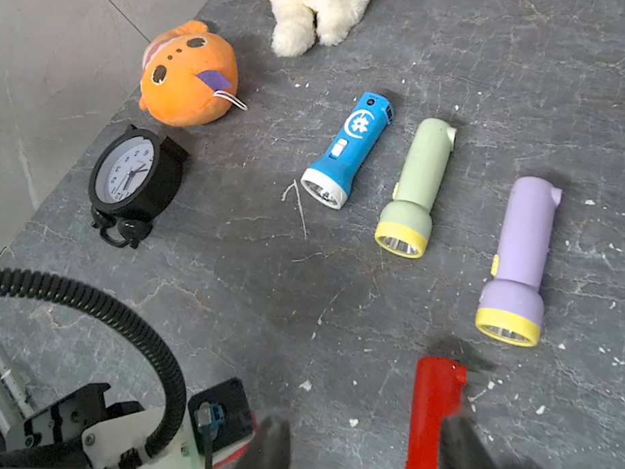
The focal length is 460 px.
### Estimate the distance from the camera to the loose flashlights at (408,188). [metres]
0.394 m.

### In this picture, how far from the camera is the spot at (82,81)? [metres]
0.719 m.

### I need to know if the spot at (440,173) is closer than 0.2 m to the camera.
Nope.

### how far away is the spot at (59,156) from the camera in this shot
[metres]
0.751 m.

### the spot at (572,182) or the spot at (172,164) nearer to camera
The spot at (572,182).

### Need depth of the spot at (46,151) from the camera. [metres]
0.735 m.

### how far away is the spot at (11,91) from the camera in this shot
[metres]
0.668 m.

